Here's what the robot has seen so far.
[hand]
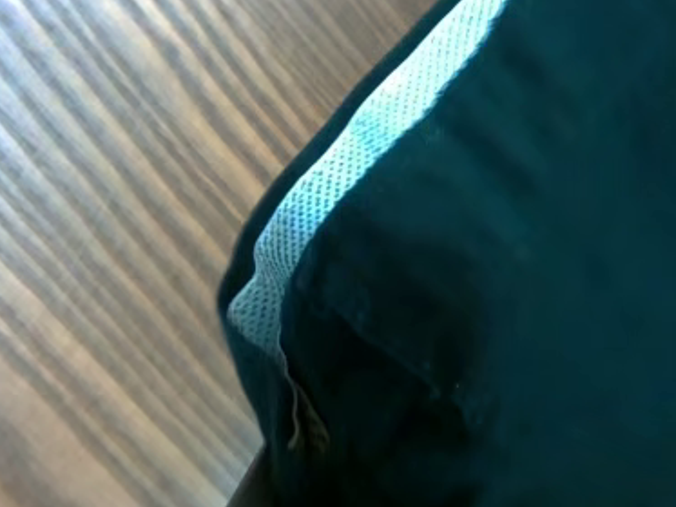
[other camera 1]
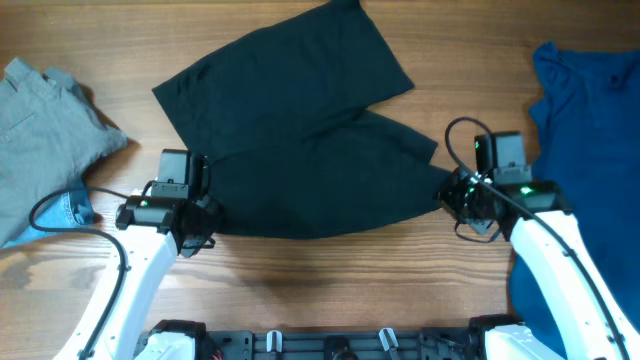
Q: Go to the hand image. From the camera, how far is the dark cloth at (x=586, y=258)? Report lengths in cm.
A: 16.9 cm
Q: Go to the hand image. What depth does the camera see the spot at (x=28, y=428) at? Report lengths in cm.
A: 15.9 cm
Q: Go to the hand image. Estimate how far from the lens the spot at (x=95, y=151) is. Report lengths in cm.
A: 14.2 cm
